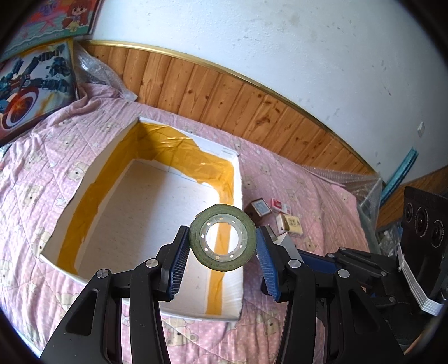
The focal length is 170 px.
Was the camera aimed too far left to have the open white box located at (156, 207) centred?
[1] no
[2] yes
1
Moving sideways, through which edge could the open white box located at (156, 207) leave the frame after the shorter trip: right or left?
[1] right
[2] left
2
